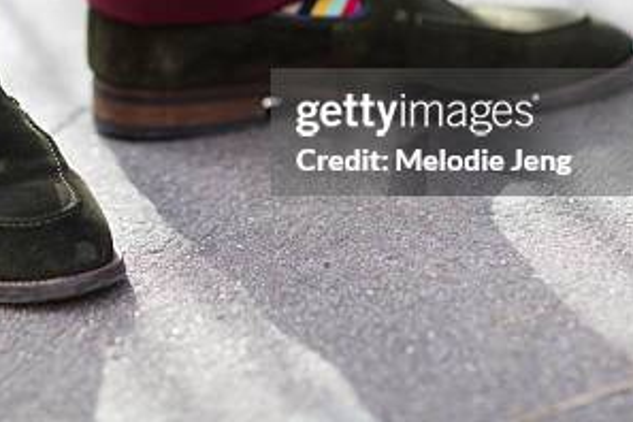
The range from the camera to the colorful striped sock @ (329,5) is 1.5 metres.
